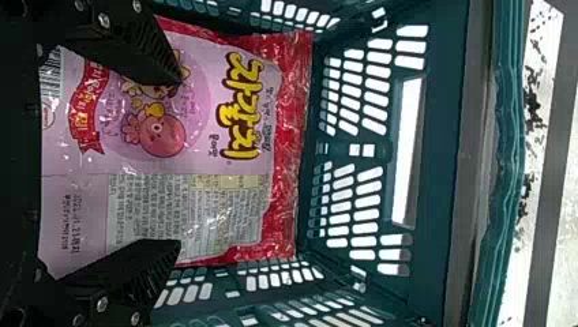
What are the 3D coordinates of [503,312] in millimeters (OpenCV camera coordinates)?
(1372, 966, 1873)

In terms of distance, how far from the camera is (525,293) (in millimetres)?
1982

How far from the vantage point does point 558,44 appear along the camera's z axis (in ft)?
6.380

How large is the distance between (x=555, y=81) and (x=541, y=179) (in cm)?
66.3

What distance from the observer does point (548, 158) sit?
6.549 feet

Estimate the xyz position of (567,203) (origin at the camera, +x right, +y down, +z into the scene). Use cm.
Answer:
(206.0, 30.8, 216.8)

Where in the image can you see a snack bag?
(237,203)

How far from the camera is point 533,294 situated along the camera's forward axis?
203.4 cm

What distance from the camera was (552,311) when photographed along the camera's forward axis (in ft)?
7.143

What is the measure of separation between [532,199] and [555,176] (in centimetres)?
32.7

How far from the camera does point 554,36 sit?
191.1 cm

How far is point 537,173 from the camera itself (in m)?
1.943

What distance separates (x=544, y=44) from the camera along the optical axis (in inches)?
73.54
